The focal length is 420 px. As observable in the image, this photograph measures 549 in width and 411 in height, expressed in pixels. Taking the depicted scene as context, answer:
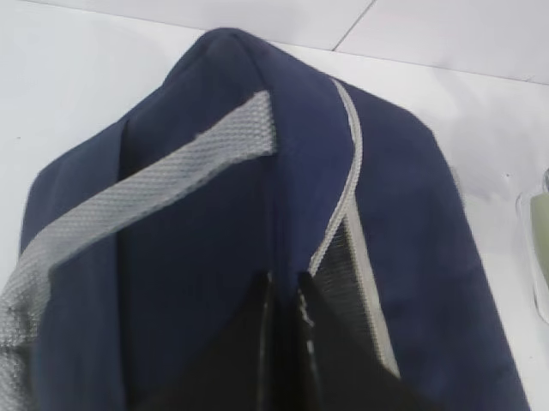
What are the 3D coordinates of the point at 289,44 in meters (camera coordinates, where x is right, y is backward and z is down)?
(0.017, -0.490, -0.171)

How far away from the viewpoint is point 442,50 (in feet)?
1.879

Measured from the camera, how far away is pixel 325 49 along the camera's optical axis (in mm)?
514

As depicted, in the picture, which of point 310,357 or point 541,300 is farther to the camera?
point 541,300

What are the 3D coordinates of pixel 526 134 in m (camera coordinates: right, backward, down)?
(0.381, -0.644, -0.086)

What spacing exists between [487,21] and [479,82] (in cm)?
12.7

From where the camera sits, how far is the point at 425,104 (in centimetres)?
56.0

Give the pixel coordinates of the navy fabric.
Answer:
(292,171)

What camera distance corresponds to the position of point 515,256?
1.679 feet

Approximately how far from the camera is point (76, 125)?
0.331 metres

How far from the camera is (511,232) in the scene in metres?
0.529

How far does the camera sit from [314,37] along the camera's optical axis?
49.0 centimetres

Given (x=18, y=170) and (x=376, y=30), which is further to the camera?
(x=376, y=30)

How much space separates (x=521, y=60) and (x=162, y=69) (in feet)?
1.792

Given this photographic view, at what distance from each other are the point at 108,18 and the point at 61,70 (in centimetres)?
7.8

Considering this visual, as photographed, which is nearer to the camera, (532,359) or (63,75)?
(63,75)

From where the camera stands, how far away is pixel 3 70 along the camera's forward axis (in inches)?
12.74
